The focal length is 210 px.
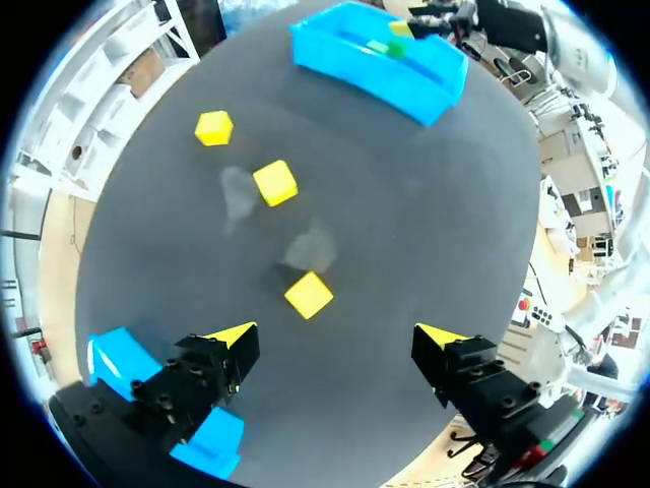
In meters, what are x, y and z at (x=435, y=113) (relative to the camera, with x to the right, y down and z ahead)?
(0.127, -0.171, 0.210)

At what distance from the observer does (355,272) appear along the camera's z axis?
22.1cm

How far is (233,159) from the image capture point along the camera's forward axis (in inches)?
8.28

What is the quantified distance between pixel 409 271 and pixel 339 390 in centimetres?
16.2

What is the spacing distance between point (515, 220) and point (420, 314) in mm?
241

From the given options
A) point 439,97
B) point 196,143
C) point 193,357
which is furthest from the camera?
point 196,143

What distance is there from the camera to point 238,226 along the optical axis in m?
0.208

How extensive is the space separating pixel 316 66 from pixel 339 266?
27.4cm

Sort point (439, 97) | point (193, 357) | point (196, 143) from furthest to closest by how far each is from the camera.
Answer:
point (196, 143) > point (439, 97) > point (193, 357)

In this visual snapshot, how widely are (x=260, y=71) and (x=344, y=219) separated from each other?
0.259 metres

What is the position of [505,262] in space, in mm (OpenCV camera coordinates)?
(263, 22, 252)

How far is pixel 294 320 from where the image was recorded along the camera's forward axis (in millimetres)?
210

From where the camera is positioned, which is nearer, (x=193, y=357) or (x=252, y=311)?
(x=193, y=357)

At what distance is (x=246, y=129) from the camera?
214mm

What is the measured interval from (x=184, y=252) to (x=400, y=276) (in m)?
0.244

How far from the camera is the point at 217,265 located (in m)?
0.202

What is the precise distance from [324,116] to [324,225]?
139mm

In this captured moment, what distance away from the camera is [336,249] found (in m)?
0.220

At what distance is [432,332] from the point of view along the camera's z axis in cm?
9.6

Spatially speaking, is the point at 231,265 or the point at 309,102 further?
the point at 309,102

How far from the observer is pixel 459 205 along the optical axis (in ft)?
0.799

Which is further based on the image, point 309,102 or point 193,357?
point 309,102

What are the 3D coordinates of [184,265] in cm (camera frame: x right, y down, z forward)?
(-16.8, 1.9, 19.6)
